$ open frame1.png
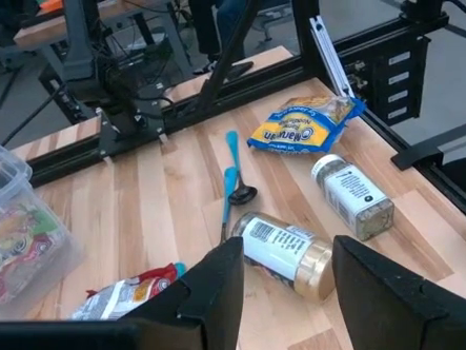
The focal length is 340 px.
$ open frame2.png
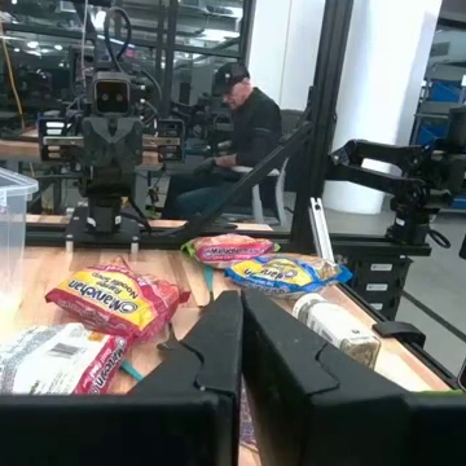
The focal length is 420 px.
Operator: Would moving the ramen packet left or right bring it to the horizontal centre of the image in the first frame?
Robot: left
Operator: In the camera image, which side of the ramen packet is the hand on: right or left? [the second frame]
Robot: right
